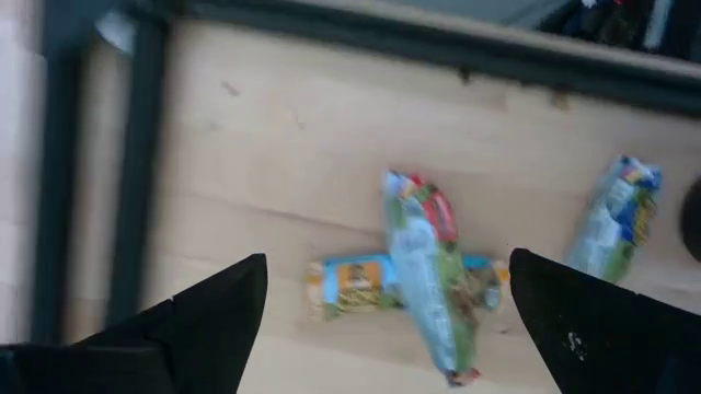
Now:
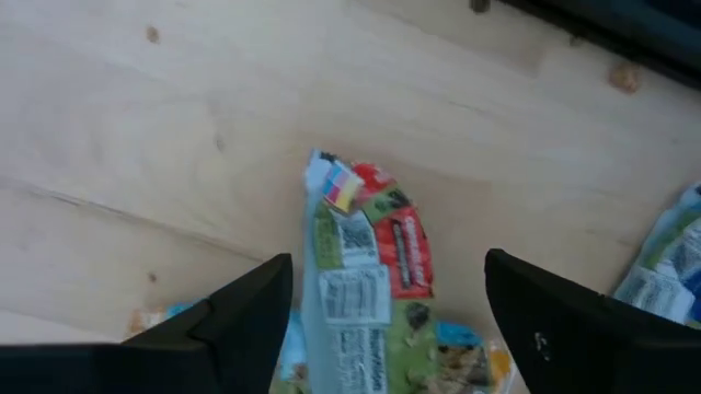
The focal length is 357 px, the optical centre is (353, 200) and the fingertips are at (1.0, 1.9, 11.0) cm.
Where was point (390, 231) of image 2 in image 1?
[431, 206]
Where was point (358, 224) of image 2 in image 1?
[413, 204]
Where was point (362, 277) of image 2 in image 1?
[419, 232]
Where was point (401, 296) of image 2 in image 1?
[441, 239]
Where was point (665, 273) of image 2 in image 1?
[603, 213]
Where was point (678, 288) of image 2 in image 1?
[610, 221]
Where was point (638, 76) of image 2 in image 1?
[567, 100]
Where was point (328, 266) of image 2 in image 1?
[400, 227]
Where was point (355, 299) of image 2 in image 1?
[417, 243]
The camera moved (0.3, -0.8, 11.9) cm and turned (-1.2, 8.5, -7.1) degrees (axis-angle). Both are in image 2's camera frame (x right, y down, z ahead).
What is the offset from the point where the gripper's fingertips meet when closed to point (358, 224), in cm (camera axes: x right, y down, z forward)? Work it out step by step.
In image 1: (413, 204)
Lens distortion: small
Without the rotation = (413, 204) rotated by (1.2, -8.5, 7.1) degrees = (359, 201)
Disparity in y = 201 - 224 = -23 px
Pixels from centre = 201 - 200 = 1 px
Depth = (focal length * move down - pixels from centre * move ahead) / disparity = (357 * (-0.8) - 1 * 11.9) / (-23) = (-285.6 - 11.9) / (-23) = -297.5 / (-23) = 12.9 cm
Right of the camera = (x - centre x) * depth / focal length = (358 - 353) * 12.9 / 357 = 0.2 cm
Down from the camera = (y - centre y) * depth / focal length = (224 - 200) * 12.9 / 357 = 0.9 cm
Offset = (right, down, depth) - fingertips = (0.2, 0.9, 12.9) - (1.0, 1.9, 11.0) = (-0.8, -1.0, 1.9) cm
Would the fingertips close on that exact spot? no
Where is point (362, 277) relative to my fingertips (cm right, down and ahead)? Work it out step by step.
In image 1: (419, 232)
Lens distortion: small
Without the rotation = (419, 232) rotated by (1.2, -8.5, 7.1) degrees = (361, 229)
Disparity in y = 229 - 277 = -48 px
Pixels from centre = 229 - 200 = 29 px
Depth = (focal length * move down - pixels from centre * move ahead) / disparity = (357 * (-0.8) - 29 * 11.9) / (-48) = (-285.6 - 345.1) / (-48) = -630.7 / (-48) = 13.1 cm
Right of the camera = (x - centre x) * depth / focal length = (362 - 353) * 13.1 / 357 = 0.3 cm
Down from the camera = (y - centre y) * depth / focal length = (277 - 200) * 13.1 / 357 = 2.8 cm
Offset = (right, down, depth) - fingertips = (0.3, 2.8, 13.1) - (1.0, 1.9, 11.0) = (-0.7, 0.9, 2.1) cm
Would the fingertips close on that exact spot? no
